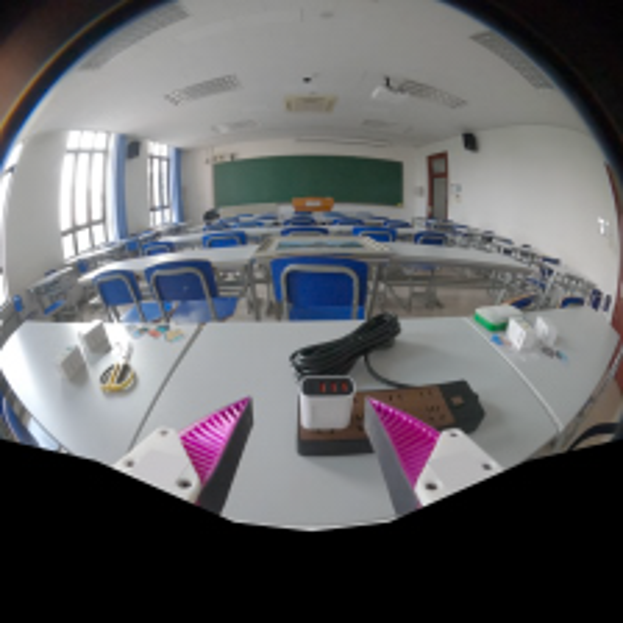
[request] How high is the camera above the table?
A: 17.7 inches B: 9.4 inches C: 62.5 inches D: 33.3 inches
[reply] B
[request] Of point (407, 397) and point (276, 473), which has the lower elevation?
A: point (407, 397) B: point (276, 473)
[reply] B
